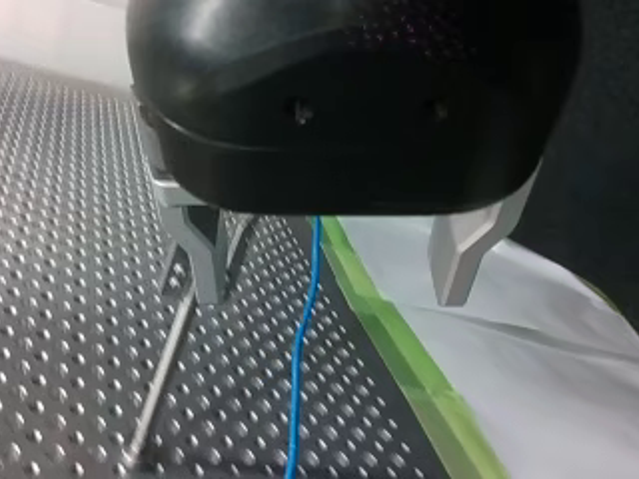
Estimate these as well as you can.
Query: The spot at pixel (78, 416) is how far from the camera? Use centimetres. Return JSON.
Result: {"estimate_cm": 31.1}
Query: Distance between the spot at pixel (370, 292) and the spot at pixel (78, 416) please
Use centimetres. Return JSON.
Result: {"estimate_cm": 30.4}
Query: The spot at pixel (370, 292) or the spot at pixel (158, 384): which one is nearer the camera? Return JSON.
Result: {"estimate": "spot at pixel (158, 384)"}
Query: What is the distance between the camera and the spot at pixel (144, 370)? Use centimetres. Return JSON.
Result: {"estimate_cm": 35.8}
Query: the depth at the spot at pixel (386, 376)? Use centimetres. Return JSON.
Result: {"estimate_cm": 45.0}
